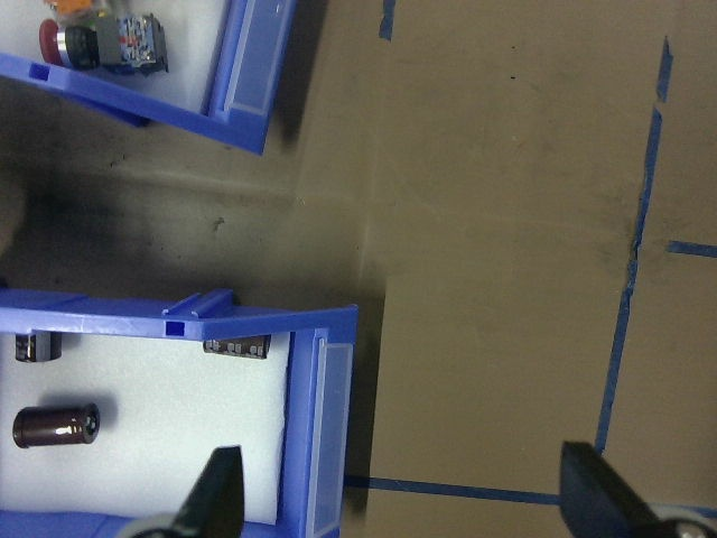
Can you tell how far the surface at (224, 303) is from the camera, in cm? Around 40.7 cm.
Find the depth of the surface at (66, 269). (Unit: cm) The depth is 42.8 cm.
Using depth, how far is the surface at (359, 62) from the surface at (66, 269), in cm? Somewhere around 29.6 cm.
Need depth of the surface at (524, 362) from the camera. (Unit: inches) I'd estimate 18.0 in.
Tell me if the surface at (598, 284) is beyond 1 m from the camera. no
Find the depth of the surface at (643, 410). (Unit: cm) Estimated at 46.8 cm.
